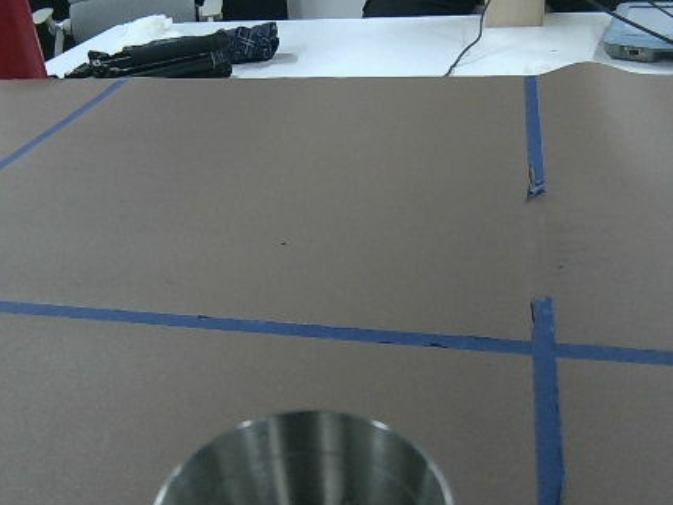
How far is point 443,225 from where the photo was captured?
436 millimetres

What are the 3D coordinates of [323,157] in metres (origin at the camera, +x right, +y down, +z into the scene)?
(-0.009, -0.070, 0.537)

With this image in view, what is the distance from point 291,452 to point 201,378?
0.20 m

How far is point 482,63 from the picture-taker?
1.06m

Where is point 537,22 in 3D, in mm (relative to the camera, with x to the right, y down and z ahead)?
(325, -372, 1202)

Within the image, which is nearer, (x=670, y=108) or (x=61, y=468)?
(x=61, y=468)

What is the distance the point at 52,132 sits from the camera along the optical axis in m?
0.63

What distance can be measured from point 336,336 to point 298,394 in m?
0.04

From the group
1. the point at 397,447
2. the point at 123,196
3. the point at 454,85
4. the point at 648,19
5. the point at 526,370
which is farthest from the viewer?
the point at 648,19

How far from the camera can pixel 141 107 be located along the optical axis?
667mm

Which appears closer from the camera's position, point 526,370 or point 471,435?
point 471,435

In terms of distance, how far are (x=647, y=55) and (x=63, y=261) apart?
0.85 m

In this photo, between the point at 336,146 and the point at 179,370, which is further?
the point at 336,146

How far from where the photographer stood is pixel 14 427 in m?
0.31

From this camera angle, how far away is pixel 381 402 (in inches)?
12.07

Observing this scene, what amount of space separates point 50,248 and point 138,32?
915 millimetres

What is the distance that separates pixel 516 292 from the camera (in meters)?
0.37

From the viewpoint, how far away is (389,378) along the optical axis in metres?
0.32

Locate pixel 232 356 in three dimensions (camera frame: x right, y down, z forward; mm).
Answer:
(-48, 49, 339)

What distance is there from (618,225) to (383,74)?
0.68 m

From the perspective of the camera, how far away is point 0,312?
0.38 metres

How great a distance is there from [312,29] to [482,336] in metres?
1.06

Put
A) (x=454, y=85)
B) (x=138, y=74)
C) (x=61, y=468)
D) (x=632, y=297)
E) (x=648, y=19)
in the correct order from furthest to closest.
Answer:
(x=648, y=19), (x=138, y=74), (x=454, y=85), (x=632, y=297), (x=61, y=468)
